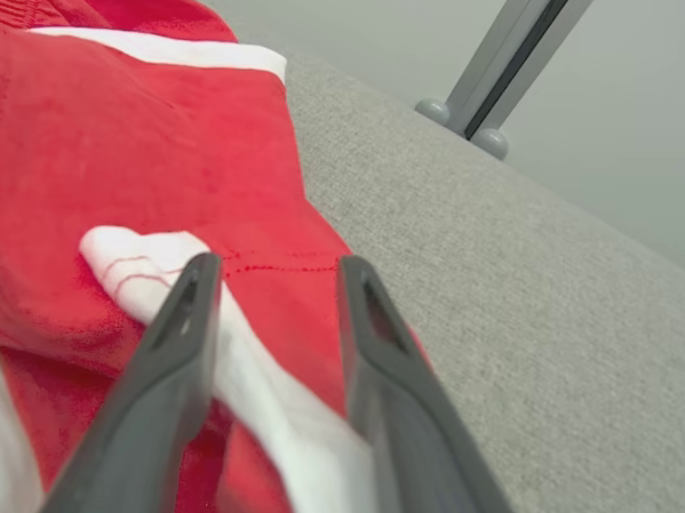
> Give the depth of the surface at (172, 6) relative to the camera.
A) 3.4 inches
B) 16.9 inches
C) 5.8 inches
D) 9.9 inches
D)
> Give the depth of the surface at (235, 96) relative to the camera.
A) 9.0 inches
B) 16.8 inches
A)
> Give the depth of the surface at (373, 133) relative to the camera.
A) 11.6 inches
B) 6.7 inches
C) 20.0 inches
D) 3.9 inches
A)
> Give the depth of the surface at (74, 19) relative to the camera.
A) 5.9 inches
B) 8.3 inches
B)
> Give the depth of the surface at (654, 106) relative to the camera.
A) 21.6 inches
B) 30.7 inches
A)
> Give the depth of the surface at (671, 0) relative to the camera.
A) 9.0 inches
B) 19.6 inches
B)
